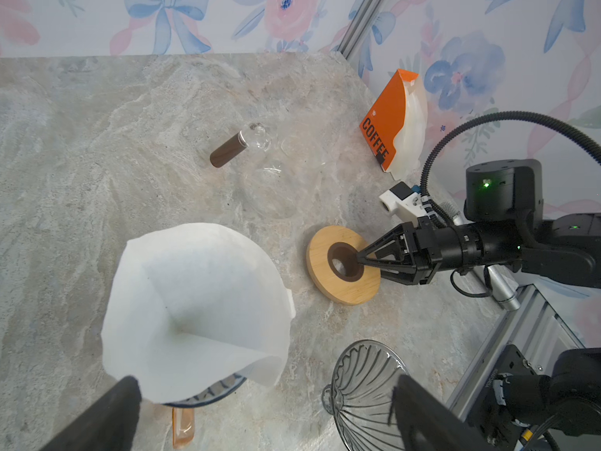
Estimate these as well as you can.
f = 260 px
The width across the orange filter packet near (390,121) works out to 0.123 metres.
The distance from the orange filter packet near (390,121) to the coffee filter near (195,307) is 0.519 metres.
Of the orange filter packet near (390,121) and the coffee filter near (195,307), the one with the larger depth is the orange filter packet.
